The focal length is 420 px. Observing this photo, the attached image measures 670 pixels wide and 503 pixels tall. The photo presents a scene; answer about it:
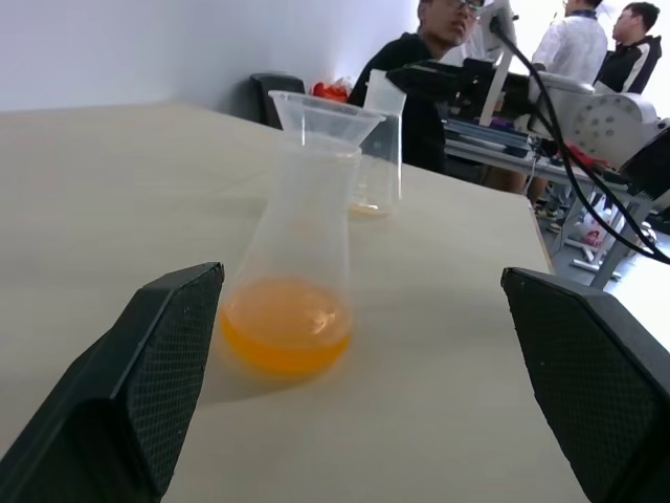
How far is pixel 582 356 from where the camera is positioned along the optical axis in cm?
7.1

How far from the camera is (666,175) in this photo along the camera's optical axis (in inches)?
13.02

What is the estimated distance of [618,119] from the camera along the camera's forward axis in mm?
350

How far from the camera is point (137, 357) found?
0.199 feet

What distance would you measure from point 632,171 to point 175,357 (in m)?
0.402

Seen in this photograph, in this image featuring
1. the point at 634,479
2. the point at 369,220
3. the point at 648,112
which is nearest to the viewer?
the point at 634,479

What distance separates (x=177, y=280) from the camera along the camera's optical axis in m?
0.081

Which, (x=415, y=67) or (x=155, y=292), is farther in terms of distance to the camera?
(x=415, y=67)

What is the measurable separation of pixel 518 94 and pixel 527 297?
354mm

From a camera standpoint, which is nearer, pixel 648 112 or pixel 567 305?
pixel 567 305

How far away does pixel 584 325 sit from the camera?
0.071 m

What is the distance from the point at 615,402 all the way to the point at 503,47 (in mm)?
395

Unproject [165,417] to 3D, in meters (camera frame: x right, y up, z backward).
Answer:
(-0.028, -0.027, -0.068)

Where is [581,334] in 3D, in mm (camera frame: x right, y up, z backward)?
(43, -14, -71)

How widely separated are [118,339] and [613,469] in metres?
0.080

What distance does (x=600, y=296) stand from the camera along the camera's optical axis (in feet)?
0.247

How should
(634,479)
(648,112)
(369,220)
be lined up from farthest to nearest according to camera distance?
(369,220) → (648,112) → (634,479)

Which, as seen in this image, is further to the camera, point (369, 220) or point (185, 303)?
point (369, 220)

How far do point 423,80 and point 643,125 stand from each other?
0.191 m

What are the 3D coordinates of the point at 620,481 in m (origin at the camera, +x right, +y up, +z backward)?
(0.044, -0.035, -0.063)

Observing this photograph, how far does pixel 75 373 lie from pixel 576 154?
16.73 inches

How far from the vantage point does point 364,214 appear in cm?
53.4

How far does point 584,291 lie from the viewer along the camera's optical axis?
0.250 feet
